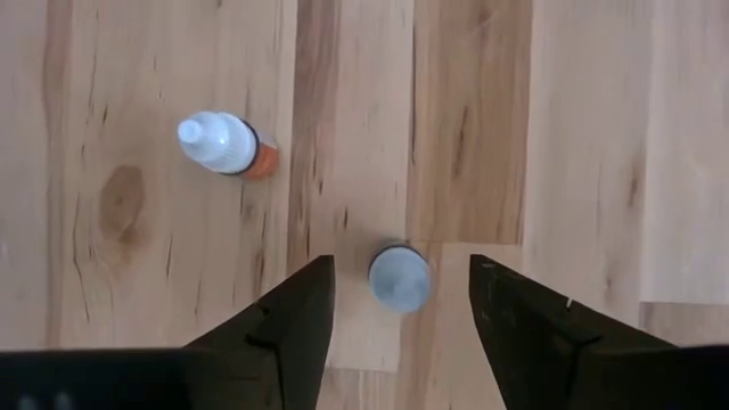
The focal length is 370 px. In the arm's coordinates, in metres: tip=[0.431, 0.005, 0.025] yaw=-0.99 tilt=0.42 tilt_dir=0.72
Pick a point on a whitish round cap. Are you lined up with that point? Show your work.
Whitish round cap: pixel (398, 279)
Where the gripper would land: (407, 268)
Gap right in the picture ≈ -0.003 m
Gap up in the picture ≈ -0.001 m
Picture right, in the arm's axes = (cos(yaw), sin(yaw)) = (cos(-0.99), sin(-0.99)) = (0.549, -0.836)
Picture up, in the arm's axes = (-sin(yaw), cos(yaw)) = (0.836, 0.549)
Move = gap right * picture right + gap up * picture up = -0.003 * (0.549, -0.836) + (-0.001) * (0.836, 0.549) = (-0.002, 0.002) m
New position = tip + move = (0.431, 0.005) + (-0.002, 0.002) = (0.429, 0.007) m
Distance to move = sqrt((-0.002)^2 + 0.002^2) = 0.003 m
Lined up (within 0.02 m)? 0.003 < 0.02, so yes
